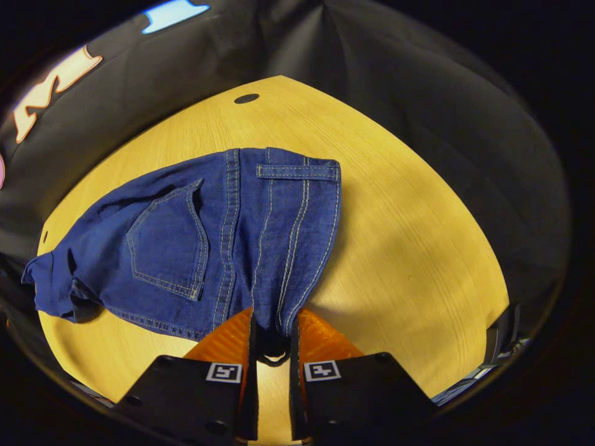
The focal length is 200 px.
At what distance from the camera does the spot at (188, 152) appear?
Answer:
26.2 cm
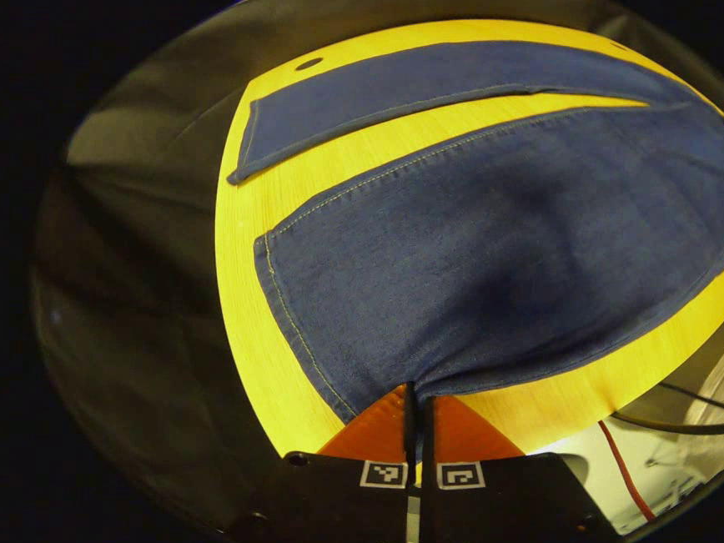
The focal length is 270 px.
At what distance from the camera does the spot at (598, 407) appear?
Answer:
8.6 cm
